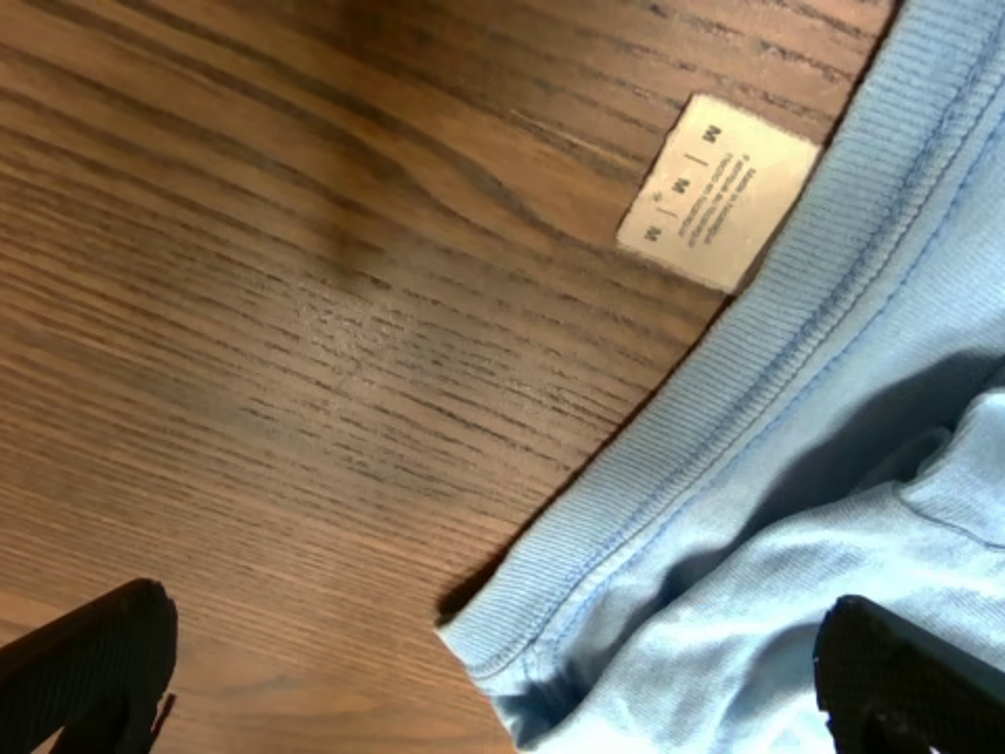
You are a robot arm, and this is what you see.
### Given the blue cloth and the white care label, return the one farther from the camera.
Comparing the blue cloth with the white care label, the object at greater depth is the blue cloth.

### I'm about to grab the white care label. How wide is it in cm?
Measured across, the white care label comes to 2.3 centimetres.

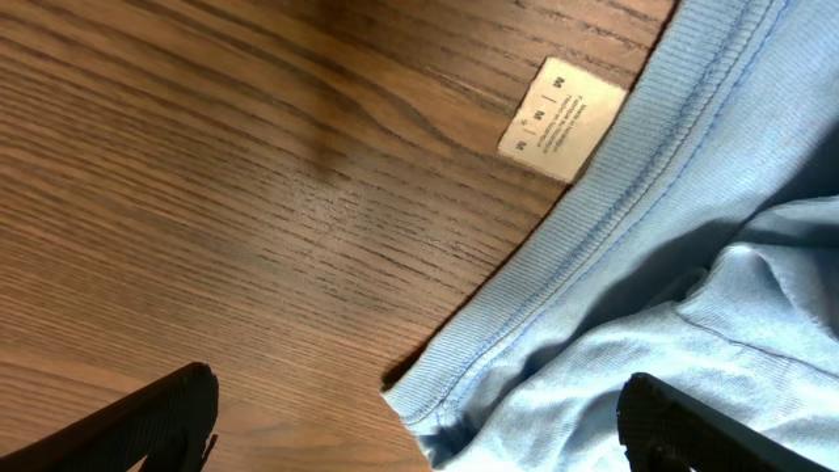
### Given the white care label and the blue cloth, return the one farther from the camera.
Comparing the white care label with the blue cloth, the object at greater depth is the blue cloth.

